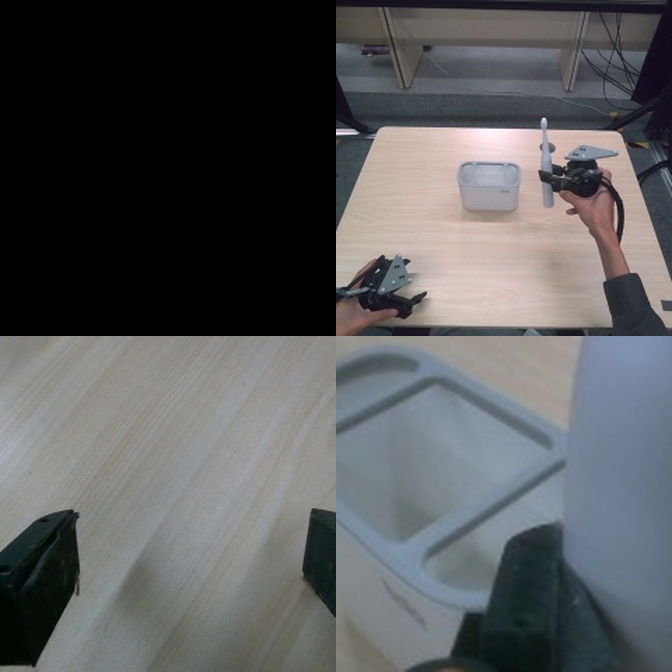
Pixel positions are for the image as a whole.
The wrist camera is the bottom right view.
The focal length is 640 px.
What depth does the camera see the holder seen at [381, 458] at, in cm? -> I'd estimate 28.3 cm.
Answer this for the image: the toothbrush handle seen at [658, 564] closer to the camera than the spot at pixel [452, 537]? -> Yep.
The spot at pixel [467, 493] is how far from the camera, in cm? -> Looks like 30.5 cm.
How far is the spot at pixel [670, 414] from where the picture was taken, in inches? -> Looks like 3.0 in.
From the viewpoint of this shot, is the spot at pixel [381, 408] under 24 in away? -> Yep.
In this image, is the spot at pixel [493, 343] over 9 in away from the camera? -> Yep.
